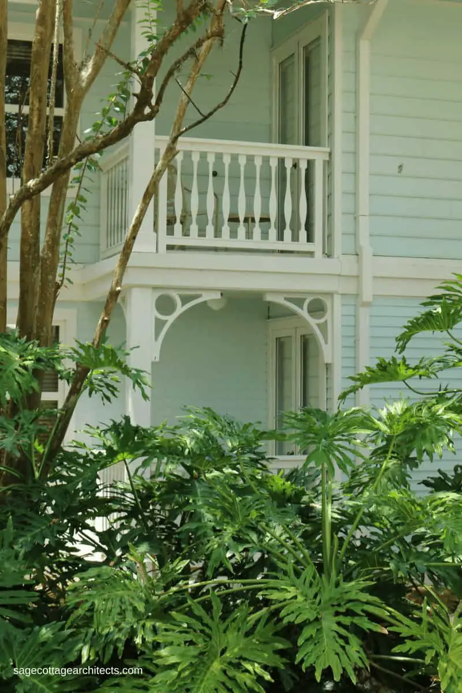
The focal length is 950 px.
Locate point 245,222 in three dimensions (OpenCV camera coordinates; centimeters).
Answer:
(16, -138, 1062)

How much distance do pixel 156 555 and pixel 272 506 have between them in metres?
0.68

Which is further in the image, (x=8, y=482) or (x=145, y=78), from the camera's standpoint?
(x=8, y=482)

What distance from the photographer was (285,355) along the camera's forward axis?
10867mm

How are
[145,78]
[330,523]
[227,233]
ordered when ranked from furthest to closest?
1. [227,233]
2. [330,523]
3. [145,78]

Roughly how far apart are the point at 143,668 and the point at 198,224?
717 cm

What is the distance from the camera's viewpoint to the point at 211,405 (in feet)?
35.3

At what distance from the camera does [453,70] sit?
32.2 feet

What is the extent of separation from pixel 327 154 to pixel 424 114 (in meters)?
1.27

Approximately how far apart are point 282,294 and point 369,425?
16.6ft

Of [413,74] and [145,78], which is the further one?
[413,74]

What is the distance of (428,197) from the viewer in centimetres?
964

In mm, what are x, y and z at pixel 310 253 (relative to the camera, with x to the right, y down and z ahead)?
(798, -924, 9477)

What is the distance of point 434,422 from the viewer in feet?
12.7

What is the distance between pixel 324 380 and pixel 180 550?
4.96 meters

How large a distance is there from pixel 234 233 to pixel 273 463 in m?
3.03

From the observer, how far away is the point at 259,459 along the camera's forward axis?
14.9 feet

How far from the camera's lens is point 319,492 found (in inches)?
175

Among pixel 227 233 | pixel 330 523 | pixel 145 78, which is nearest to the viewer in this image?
pixel 145 78

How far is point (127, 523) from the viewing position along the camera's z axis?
4.23m

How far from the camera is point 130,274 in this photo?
836cm

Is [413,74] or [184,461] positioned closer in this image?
[184,461]

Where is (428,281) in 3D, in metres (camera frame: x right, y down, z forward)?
(1.98, -0.65, 9.52)
